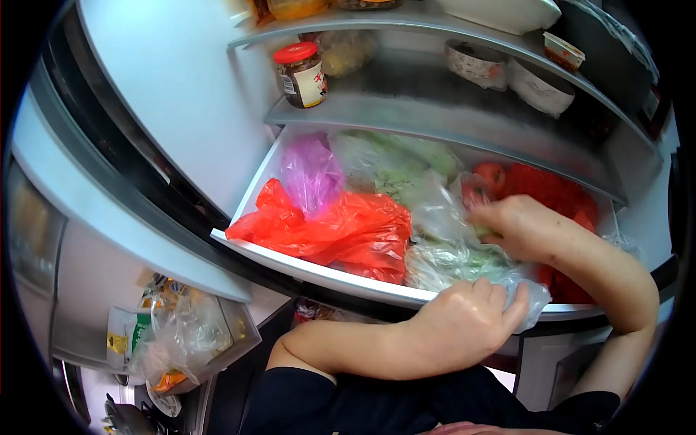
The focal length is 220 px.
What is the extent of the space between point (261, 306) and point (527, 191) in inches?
26.09

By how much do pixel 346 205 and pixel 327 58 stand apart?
269 millimetres

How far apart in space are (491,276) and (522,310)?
0.083m

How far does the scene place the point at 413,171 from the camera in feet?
1.028

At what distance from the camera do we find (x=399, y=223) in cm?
26.2

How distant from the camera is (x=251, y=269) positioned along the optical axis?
1.252 ft

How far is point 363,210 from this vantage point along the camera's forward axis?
240 millimetres

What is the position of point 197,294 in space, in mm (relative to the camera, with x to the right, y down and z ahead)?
(-226, 138, 262)

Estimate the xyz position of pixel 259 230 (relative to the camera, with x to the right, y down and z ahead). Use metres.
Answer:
(-0.096, 0.030, 0.233)

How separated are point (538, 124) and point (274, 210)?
453mm

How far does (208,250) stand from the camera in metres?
0.276

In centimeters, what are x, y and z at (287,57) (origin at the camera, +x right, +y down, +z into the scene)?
(-7.9, -19.9, 24.7)

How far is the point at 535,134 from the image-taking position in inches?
9.98

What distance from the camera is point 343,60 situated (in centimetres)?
34.2

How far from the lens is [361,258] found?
238 mm

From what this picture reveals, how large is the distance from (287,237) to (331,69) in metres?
0.296

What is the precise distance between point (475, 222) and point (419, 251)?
0.294 feet

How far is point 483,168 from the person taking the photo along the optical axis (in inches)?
14.08
